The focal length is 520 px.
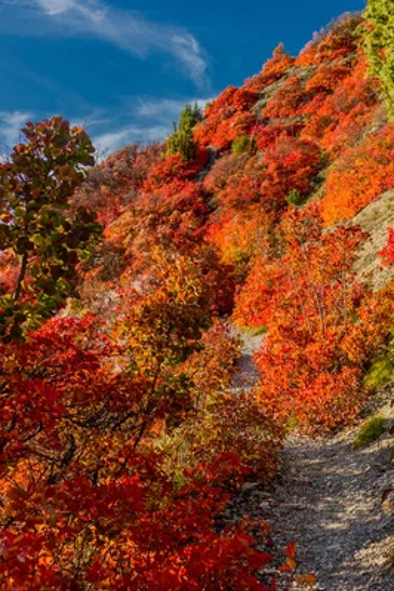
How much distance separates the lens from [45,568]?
4.41m

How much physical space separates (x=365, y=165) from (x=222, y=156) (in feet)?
61.5

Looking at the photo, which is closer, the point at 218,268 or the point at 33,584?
the point at 33,584

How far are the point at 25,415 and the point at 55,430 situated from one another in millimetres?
1353

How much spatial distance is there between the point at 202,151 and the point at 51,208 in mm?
44759

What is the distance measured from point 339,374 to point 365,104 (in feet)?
93.9

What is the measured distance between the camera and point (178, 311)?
6.52 metres

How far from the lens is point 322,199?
100.0 feet

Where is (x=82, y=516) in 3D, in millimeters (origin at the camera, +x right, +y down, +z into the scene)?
(-1004, 1939, 4550)

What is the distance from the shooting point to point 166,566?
5.26 metres

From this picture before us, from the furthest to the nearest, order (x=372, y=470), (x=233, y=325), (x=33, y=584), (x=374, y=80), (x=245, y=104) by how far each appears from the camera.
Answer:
1. (x=245, y=104)
2. (x=374, y=80)
3. (x=233, y=325)
4. (x=372, y=470)
5. (x=33, y=584)

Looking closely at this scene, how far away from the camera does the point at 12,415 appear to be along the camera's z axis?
4817mm

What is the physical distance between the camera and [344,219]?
86.2 feet

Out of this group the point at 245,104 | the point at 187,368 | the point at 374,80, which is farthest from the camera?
the point at 245,104

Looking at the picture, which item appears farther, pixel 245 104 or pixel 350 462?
pixel 245 104

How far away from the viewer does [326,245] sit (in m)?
15.9

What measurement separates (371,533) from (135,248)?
1056 inches

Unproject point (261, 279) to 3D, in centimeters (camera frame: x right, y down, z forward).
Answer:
(312, -78, 2485)

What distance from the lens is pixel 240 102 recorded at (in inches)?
2094

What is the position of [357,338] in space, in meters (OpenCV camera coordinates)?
(4.44, 1.19, 14.05)

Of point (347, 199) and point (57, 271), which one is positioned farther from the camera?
point (347, 199)

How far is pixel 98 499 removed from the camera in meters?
4.52

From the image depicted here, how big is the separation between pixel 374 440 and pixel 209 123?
4558 cm
